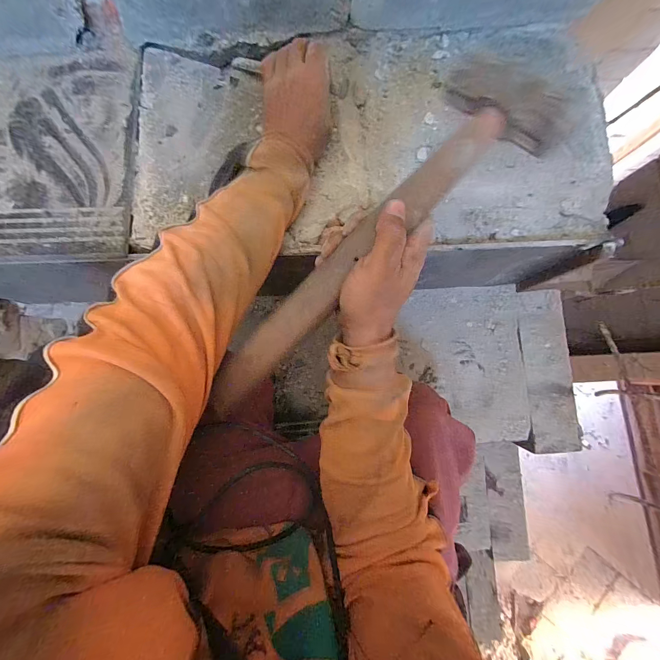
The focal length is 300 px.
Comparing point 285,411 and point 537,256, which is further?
point 285,411

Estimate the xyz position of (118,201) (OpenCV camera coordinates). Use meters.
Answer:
(-0.249, -0.151, 0.358)

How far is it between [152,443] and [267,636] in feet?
0.611

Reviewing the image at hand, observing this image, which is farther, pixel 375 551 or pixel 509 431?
pixel 509 431

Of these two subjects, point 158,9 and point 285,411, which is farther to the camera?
point 285,411

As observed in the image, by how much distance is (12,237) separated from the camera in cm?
34.9

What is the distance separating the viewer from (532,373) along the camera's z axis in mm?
508

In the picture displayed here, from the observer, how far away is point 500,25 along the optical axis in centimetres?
38.3

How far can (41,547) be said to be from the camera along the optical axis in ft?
0.422

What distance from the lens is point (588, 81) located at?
38.2cm

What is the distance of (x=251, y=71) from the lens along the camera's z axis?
1.256 feet

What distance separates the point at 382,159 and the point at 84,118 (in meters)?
0.366

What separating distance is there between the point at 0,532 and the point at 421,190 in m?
0.305

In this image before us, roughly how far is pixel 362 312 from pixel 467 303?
368mm

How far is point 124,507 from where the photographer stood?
0.162m

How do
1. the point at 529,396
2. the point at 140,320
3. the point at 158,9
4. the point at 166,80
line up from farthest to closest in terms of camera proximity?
the point at 529,396
the point at 166,80
the point at 158,9
the point at 140,320

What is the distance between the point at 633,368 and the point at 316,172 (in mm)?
1359

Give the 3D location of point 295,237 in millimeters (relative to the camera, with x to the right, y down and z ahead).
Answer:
(-40, -110, 360)

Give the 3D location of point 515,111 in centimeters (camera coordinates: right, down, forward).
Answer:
(13.4, -15.8, 21.9)

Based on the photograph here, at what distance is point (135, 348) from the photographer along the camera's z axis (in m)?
0.196

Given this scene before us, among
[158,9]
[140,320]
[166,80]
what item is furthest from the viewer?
[166,80]

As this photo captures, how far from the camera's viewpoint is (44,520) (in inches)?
5.24

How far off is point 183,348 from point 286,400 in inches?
12.56
